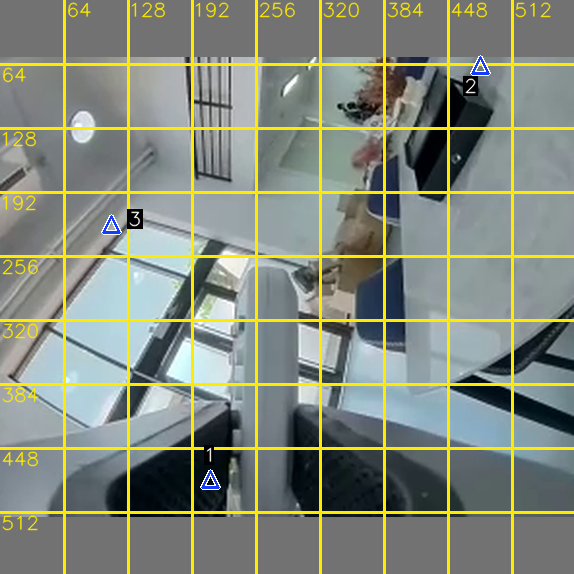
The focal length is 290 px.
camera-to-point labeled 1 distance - 0.1 m
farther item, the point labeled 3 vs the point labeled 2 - The point labeled 3
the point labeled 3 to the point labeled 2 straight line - 5.4 m
